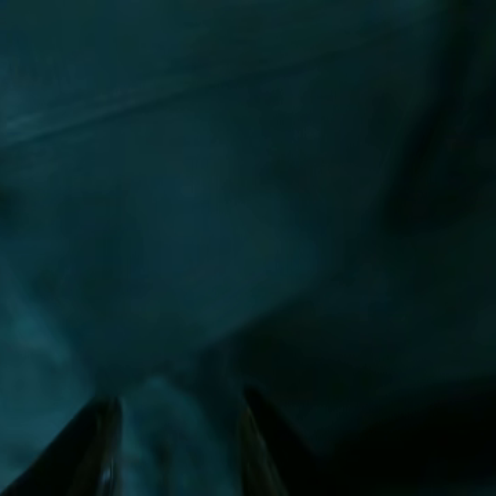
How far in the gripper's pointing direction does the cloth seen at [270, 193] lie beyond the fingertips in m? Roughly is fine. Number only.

0.06

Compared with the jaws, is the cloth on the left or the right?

right

